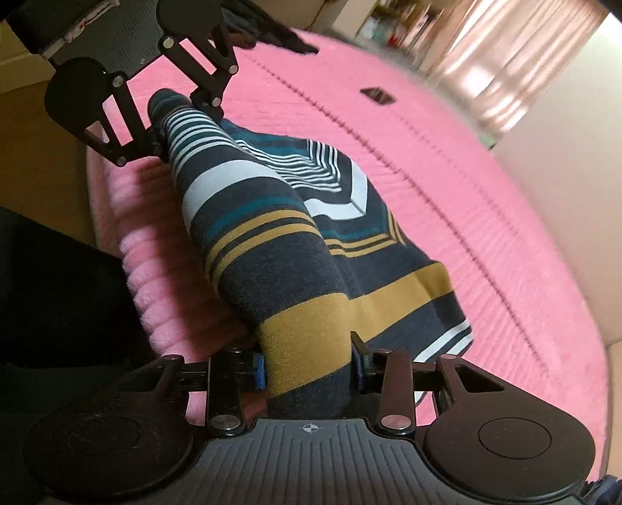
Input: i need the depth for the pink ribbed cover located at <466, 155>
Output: 32.2 inches
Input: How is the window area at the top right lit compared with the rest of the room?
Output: Brighter, with daylight through the curtains
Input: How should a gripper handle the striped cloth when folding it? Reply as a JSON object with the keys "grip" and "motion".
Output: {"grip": "pinch the edges of the cloth gently but firmly", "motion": "lift slowly, fold one side over the other and lay it flat"}
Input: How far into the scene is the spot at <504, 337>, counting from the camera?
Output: 14.6 inches
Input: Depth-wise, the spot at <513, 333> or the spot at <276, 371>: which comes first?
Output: the spot at <276, 371>
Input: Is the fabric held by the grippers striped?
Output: Yes, the fabric held by the grippers is striped.
